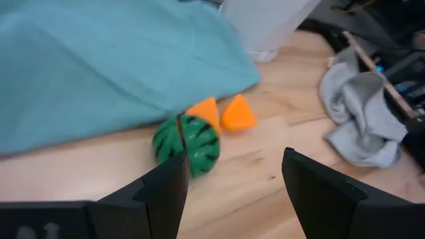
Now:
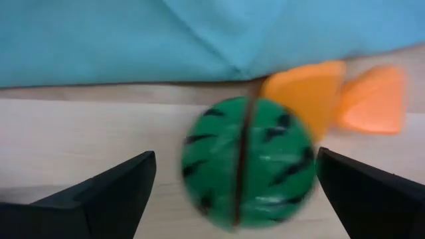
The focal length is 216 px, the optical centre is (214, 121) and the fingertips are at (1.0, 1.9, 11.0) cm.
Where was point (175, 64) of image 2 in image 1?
[135, 115]
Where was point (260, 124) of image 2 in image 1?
[185, 124]
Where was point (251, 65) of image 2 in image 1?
[174, 108]
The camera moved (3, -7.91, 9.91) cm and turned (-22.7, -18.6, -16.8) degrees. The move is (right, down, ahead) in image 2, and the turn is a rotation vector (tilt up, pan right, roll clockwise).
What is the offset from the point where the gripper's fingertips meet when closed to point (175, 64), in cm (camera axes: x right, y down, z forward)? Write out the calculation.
Match in image 1: (135, 115)
Lens distortion: small
Without the rotation = (135, 115) rotated by (22.7, 18.6, 16.8) degrees = (222, 13)
Shift in y = 13 - 64 = -51 px
Pixels from centre = 13 - 121 = -108 px
Depth = (focal length * move down - pixels from centre * move ahead) / shift = (216 * (-7.91) - (-108) * 9.91) / (-51) = (-1708.56 - (-1070.28)) / (-51) = -638.28 / (-51) = 12.5 cm
Right of the camera = (x - centre x) * depth / focal length = (175 - 214) * 12.5 / 216 = -2.3 cm
Down from the camera = (y - centre y) * depth / focal length = (64 - 121) * 12.5 / 216 = -3.3 cm
From the fingertips = (right, down, depth) - fingertips = (-2.3, -3.3, 12.5) - (1.0, 1.9, 11.0) = (-3.3, -5.2, 1.5) cm
Between the fingers? no
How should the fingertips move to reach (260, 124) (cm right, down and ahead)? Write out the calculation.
Match in image 1: (185, 124)
Lens distortion: small
Without the rotation = (185, 124) rotated by (22.7, 18.6, 16.8) degrees = (270, 36)
Shift in y = 36 - 124 = -88 px
Pixels from centre = 36 - 121 = -85 px
Depth = (focal length * move down - pixels from centre * move ahead) / shift = (216 * (-7.91) - (-85) * 9.91) / (-88) = (-1708.56 - (-842.35)) / (-88) = -866.21 / (-88) = 9.8 cm
Right of the camera = (x - centre x) * depth / focal length = (260 - 214) * 9.8 / 216 = 2.1 cm
Down from the camera = (y - centre y) * depth / focal length = (124 - 121) * 9.8 / 216 = 0.1 cm
From the fingertips = (right, down, depth) - fingertips = (2.1, 0.1, 9.8) - (1.0, 1.9, 11.0) = (1.1, -1.8, -1.2) cm
Between the fingers? no
